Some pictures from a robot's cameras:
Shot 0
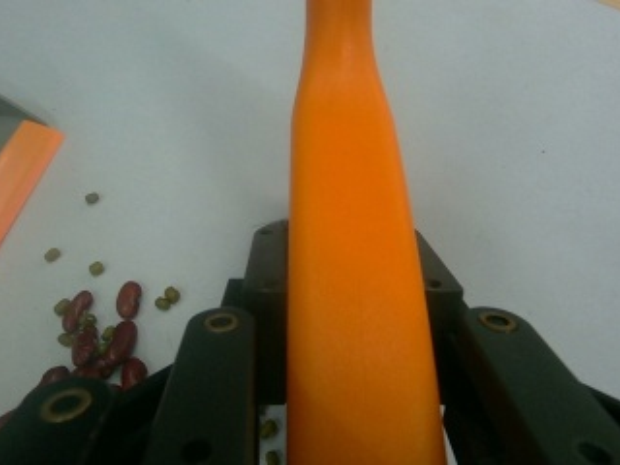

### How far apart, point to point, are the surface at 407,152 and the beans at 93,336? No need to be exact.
13 cm.

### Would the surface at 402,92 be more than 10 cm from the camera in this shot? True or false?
True.

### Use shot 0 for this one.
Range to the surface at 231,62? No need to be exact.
19 cm.

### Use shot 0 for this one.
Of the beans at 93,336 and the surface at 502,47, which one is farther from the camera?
The surface at 502,47.

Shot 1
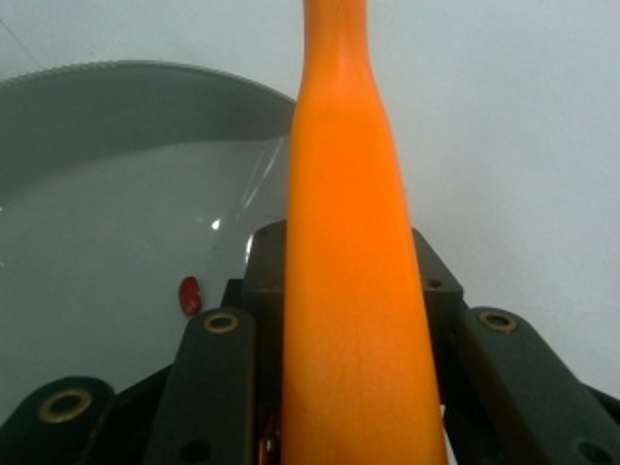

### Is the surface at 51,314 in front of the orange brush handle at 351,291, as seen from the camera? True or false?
False.

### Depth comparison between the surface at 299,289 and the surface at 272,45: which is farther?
The surface at 272,45.

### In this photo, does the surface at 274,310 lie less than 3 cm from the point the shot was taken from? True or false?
False.

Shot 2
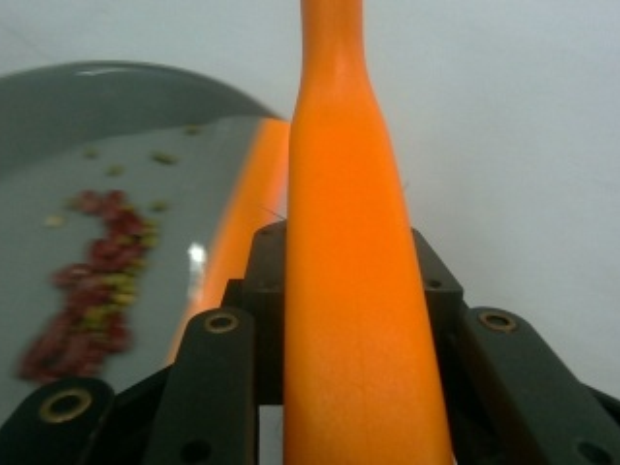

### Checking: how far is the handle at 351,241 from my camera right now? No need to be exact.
8 cm.

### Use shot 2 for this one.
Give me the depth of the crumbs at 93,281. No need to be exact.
15 cm.

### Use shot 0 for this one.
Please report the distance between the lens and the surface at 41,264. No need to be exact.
15 cm.

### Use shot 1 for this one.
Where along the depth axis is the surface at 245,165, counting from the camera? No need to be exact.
18 cm.

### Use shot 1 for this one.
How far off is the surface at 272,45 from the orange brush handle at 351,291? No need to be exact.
18 cm.

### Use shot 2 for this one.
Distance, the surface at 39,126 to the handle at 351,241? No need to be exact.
20 cm.

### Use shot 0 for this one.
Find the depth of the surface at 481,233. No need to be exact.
15 cm.

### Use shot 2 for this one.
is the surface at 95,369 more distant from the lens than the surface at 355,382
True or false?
True.

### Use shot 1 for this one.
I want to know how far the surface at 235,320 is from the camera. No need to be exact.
7 cm.

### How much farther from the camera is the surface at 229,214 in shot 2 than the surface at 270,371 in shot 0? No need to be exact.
8 cm.

